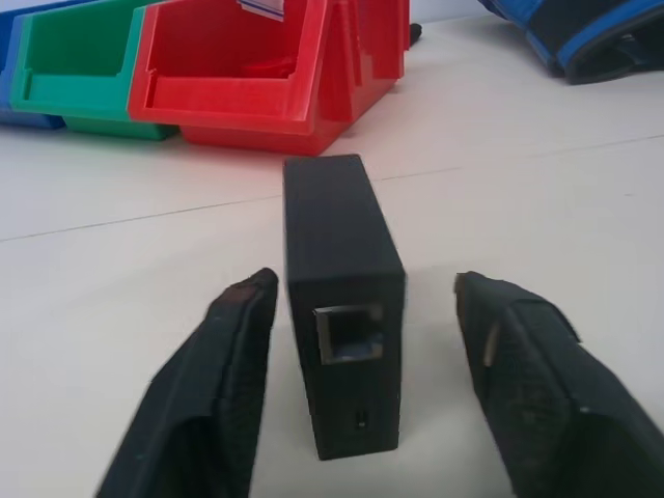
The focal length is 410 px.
Compute the depth of pixel (432,368) in camera coordinates. Use a full sentence. Answer: Pixel (432,368) sits 4 inches from the camera.
Determine whether the small black box near (342,260) is positioned farther from the camera than pixel (357,173). Answer: no
At what distance from the camera does pixel (287,279) appear? Use a full sentence. Answer: The range from the camera to pixel (287,279) is 3 inches.
What's the z-distance of pixel (412,176) from the camera? Use a full sentence. Answer: Looking through the camera, pixel (412,176) is about 8 inches away.
What's the depth to pixel (60,50)? Use a full sentence. Answer: The camera is separated from pixel (60,50) by 12 inches.
Pixel (141,57) and pixel (443,25): which one is nearer to the camera? Use a full sentence. Answer: Of pixel (443,25) and pixel (141,57), the one nearer the lens is pixel (141,57).
Between pixel (443,25) and the small black box near (342,260), what's the distance? Use a full sentence. Answer: A string stretched from pixel (443,25) to the small black box near (342,260) would measure 20 inches.
